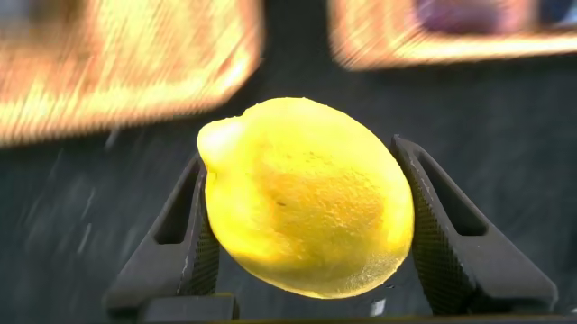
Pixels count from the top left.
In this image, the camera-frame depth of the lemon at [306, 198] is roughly 8.1 cm.
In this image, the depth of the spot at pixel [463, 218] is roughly 8.4 cm.
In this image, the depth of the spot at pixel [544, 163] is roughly 39.5 cm.
